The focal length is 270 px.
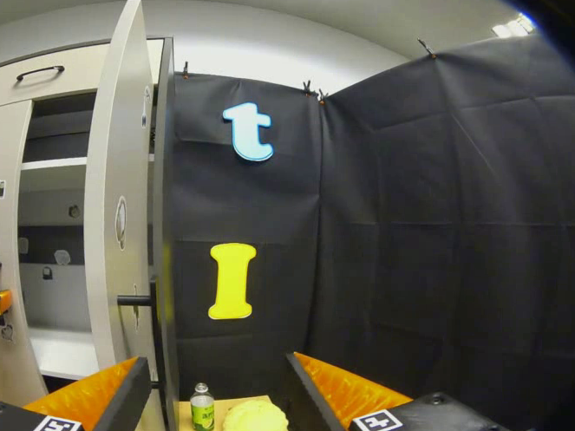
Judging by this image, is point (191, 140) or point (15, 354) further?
point (191, 140)

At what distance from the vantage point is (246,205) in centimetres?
81.7

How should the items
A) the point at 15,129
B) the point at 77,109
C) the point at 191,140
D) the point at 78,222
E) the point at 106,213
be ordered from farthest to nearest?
the point at 191,140 > the point at 78,222 > the point at 77,109 > the point at 15,129 > the point at 106,213

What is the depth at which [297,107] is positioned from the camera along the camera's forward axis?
36.84 inches

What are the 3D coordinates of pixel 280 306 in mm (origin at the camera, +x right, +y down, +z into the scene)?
(-12, 351, 861)

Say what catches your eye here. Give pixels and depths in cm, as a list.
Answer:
- small bottle (202,408): 46.2 cm

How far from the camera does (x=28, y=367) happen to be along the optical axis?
8.09 inches

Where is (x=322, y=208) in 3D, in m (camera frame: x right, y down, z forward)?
(0.129, -0.031, 0.955)

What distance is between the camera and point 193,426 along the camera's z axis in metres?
0.457

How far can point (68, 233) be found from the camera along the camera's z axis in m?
0.484

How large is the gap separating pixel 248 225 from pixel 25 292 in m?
0.727

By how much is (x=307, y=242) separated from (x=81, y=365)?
0.785m

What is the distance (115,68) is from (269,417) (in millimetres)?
830

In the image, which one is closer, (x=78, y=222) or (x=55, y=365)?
(x=55, y=365)

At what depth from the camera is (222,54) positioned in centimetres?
79.5

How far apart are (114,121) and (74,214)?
52.8 cm

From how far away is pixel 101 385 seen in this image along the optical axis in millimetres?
70

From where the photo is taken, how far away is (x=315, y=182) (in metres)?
0.947
